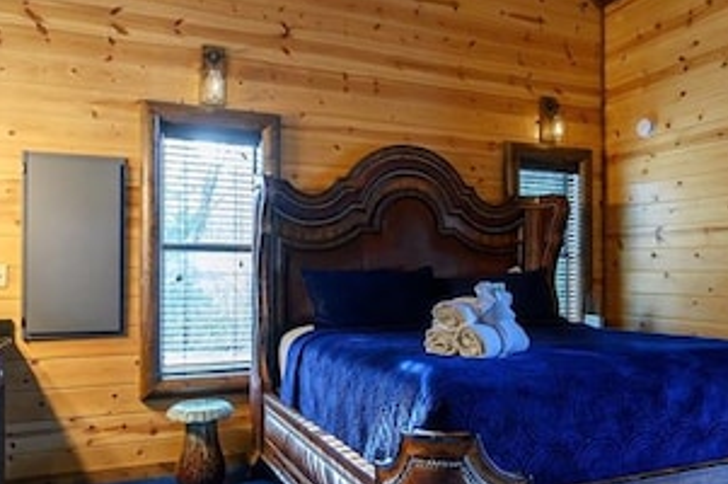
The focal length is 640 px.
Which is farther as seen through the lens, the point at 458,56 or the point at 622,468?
the point at 458,56

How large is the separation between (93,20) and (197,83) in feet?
2.12

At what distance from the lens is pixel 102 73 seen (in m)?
3.78

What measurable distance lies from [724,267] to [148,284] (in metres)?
3.60

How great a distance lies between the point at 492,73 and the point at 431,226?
131 cm

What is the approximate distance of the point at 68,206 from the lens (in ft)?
11.9

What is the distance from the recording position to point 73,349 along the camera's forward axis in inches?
144

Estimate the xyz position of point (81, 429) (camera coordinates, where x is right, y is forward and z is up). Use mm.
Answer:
(-1585, 3625, -1063)

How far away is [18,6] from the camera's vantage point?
3.64 m

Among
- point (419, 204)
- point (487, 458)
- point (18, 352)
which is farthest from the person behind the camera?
point (419, 204)

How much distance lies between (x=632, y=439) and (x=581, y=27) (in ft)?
12.7

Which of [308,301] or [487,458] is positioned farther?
[308,301]

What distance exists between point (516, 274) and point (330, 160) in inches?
55.5

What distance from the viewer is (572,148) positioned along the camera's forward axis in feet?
16.4

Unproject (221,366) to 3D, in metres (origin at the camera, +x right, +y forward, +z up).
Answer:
(-0.87, 3.97, -0.78)

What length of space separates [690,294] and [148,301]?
11.6 feet

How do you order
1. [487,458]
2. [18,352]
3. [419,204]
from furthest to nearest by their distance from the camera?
[419,204], [18,352], [487,458]

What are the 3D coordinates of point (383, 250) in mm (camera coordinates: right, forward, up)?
(132, 4148, -65)

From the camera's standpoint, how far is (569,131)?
198 inches

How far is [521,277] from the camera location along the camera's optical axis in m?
4.02

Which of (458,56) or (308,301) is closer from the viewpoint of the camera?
(308,301)

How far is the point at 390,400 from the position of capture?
2.17m

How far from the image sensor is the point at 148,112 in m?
3.80
